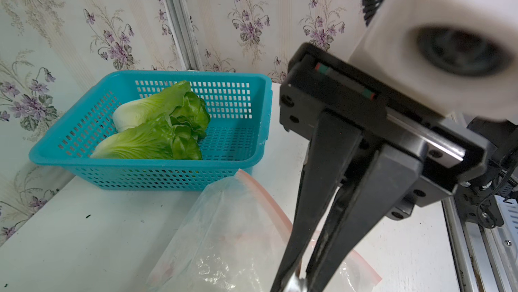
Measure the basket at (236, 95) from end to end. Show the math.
Actual size ≈ 36.1 cm
Opposite edges: (49, 128), (268, 132)
Size in the image = √((268 − 49)² + (132 − 128)²) = 219 px
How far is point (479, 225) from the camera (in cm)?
41.3
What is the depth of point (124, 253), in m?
0.365
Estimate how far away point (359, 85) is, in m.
0.109
